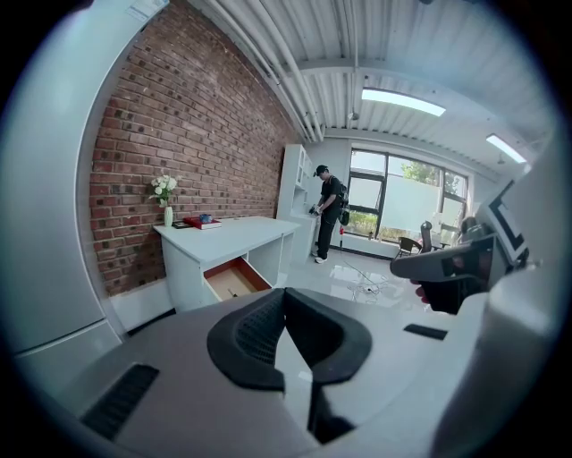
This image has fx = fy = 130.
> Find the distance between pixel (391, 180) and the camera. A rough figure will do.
Maybe 270cm.
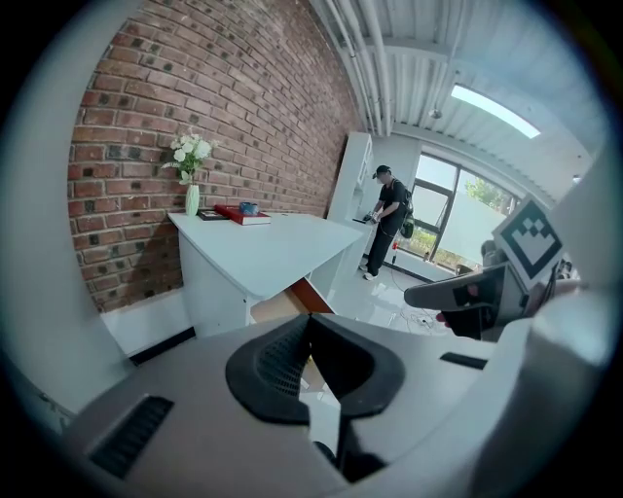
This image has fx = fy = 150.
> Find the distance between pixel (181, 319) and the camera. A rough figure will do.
Maybe 58cm.
